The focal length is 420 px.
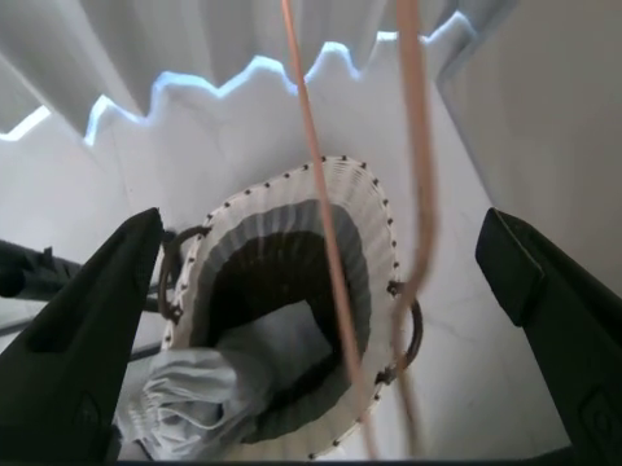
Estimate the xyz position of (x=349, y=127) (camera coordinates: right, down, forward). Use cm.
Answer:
(10.5, -29.4, 117.3)

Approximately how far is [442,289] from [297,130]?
57.5 cm

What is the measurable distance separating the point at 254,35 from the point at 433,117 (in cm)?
54.5

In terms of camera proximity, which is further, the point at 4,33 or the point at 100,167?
the point at 100,167

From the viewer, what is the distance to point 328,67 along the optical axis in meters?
1.200

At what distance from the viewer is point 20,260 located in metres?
0.317

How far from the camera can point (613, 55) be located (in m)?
0.781

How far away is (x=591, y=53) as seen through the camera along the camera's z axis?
32.14 inches

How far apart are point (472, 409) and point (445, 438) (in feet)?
0.323

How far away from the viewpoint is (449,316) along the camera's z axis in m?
1.095

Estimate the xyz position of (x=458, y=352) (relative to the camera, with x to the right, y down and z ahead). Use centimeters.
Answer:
(37.2, 30.5, 108.1)

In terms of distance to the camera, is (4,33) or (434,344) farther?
(434,344)

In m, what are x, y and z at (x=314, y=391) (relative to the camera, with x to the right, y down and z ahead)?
(0.006, 0.320, 0.846)

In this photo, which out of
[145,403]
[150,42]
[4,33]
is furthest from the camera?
[150,42]

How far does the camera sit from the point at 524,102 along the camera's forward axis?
991mm

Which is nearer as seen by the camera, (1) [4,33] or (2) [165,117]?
(1) [4,33]

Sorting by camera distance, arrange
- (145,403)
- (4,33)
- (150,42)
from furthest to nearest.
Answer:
1. (150,42)
2. (4,33)
3. (145,403)

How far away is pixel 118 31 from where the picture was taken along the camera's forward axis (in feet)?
2.695

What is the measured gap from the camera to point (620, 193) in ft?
2.770

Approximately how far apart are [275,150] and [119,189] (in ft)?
1.384

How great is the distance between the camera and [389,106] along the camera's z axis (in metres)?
1.198

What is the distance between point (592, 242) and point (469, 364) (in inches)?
15.89

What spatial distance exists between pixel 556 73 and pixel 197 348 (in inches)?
35.12
